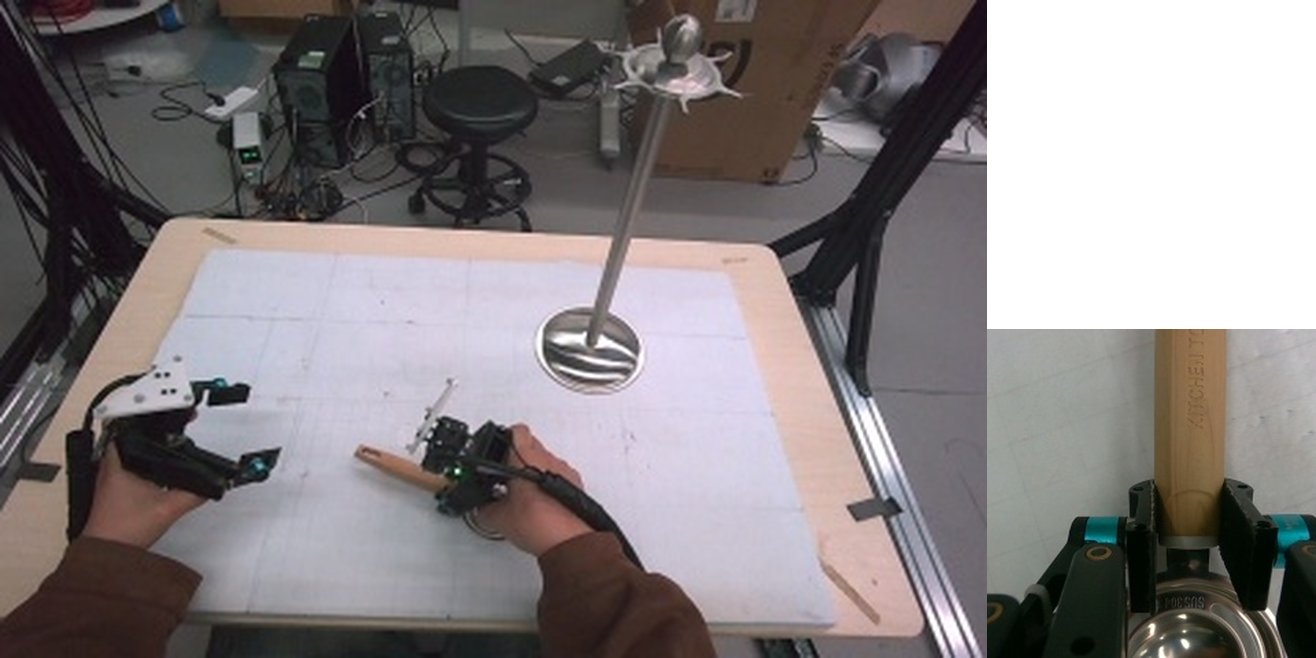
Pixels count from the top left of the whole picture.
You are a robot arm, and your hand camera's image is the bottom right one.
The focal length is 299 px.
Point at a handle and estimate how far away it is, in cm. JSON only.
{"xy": [1191, 418], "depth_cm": 8.4}
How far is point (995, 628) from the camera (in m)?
0.04
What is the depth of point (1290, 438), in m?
0.11
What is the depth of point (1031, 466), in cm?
11.3
